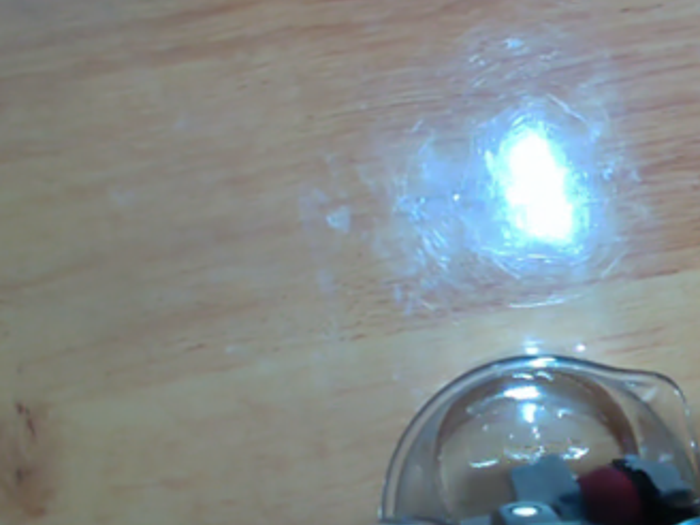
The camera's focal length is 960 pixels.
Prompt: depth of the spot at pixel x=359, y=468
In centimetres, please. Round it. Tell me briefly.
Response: About 34cm.

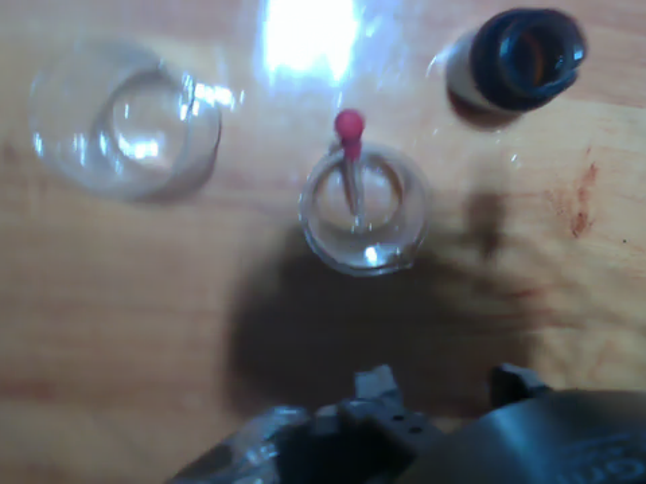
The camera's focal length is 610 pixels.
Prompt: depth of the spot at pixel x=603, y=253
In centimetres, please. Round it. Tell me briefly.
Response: About 42cm.

